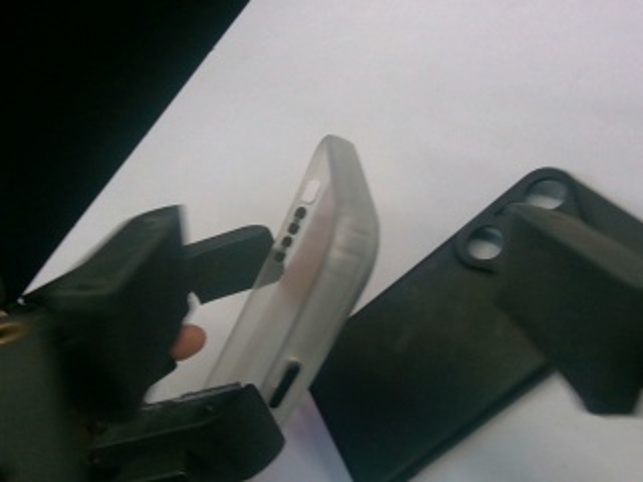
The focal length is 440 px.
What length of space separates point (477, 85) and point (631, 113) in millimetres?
88

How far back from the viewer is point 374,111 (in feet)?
1.024

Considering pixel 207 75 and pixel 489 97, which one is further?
pixel 207 75

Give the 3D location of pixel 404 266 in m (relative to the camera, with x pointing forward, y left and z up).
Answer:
(0.237, -0.045, -0.014)

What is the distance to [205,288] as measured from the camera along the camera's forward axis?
171mm

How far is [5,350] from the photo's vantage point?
6.4cm

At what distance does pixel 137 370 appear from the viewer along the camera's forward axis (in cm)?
8.1

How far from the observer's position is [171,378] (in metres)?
0.282

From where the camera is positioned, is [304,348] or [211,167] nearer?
[304,348]

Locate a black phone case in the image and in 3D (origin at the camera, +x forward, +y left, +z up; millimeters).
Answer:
[441,352], at (194, -53, -49)

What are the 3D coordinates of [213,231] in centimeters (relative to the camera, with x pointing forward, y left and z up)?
(33.6, 8.3, 0.7)

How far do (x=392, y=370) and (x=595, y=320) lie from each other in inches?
5.33

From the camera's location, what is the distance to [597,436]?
0.162m

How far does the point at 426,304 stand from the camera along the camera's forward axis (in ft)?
0.686

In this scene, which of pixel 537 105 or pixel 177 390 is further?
pixel 177 390

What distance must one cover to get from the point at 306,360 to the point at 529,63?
0.819 feet

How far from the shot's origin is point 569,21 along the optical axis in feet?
0.866

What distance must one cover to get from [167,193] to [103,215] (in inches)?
3.69
